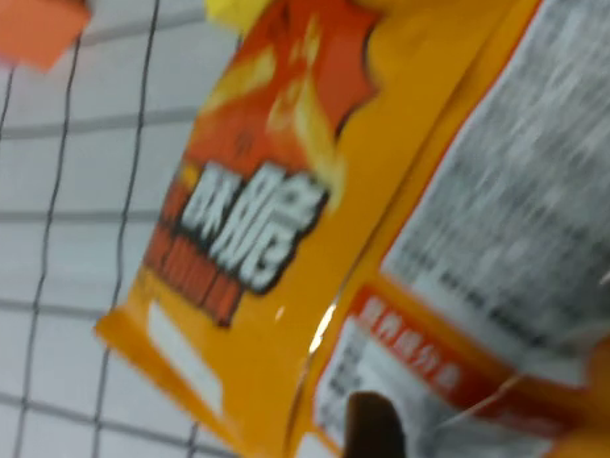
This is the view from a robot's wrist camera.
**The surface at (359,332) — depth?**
5.6 in, roughly.

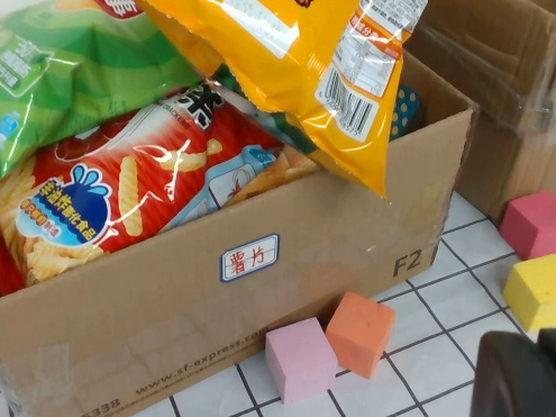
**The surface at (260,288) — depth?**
16.2 in, roughly.

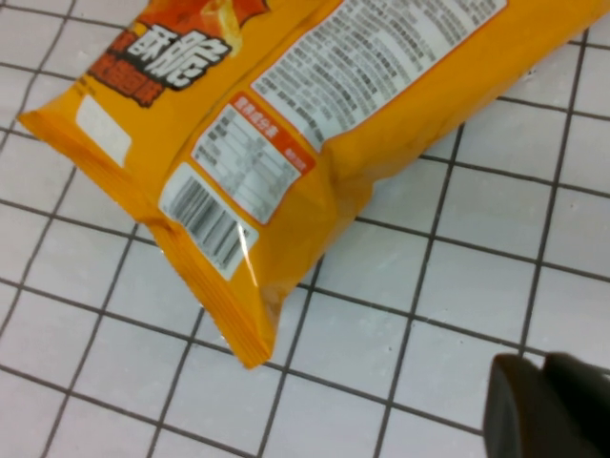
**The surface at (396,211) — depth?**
10.8 in, roughly.

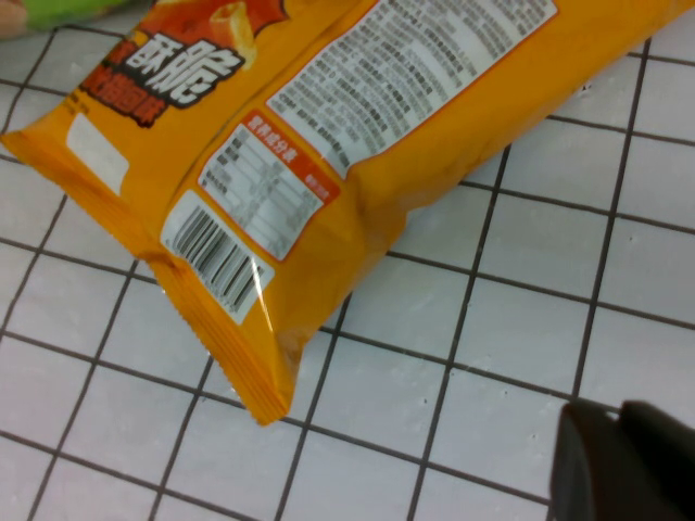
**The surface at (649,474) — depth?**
3.6 in, roughly.

